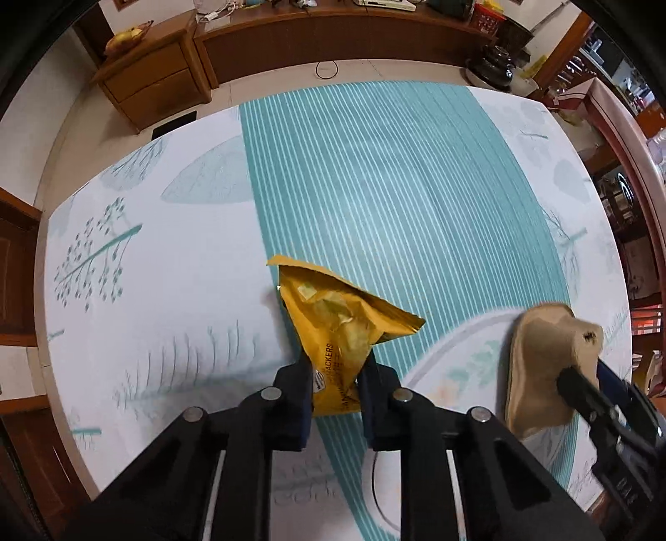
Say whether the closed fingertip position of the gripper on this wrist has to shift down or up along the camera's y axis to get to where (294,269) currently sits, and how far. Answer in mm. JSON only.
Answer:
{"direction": "up", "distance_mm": 40}

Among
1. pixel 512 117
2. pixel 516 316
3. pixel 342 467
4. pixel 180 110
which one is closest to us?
pixel 342 467

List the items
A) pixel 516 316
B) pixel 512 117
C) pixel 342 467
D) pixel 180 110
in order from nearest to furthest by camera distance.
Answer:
pixel 342 467 → pixel 516 316 → pixel 512 117 → pixel 180 110

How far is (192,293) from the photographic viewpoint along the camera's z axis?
0.13m

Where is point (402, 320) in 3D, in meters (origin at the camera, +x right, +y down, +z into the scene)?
(0.030, 0.017, 0.106)

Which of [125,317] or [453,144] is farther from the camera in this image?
[453,144]

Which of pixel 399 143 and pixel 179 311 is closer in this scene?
pixel 179 311

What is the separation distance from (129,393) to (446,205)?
0.804 ft

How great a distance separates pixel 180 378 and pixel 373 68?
5.002 feet

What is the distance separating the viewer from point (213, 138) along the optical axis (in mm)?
150

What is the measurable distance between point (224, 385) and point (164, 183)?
0.14 meters

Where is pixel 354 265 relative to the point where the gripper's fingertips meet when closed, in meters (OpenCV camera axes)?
(0.013, -0.044, 0.010)

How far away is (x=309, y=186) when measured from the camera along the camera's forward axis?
0.15 metres

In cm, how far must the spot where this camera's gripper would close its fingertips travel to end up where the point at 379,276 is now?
4.7

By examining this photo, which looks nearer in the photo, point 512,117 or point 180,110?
point 512,117

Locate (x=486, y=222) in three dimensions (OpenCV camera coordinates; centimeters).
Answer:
(10.7, -4.2, 15.1)

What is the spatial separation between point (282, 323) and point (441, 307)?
9.0 cm

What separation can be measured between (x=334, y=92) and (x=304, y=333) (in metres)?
0.18

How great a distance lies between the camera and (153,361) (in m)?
0.12

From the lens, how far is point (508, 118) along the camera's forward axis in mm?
175

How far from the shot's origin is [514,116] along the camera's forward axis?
17.8cm

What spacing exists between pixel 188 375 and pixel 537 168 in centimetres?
32.4

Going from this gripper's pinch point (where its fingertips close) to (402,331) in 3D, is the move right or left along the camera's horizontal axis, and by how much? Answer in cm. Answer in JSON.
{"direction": "right", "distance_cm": 3.0}

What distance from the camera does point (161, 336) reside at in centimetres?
12.7

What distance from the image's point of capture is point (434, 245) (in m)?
0.14

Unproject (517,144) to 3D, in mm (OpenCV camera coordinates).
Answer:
(176, -131, 169)

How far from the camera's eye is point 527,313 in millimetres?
140
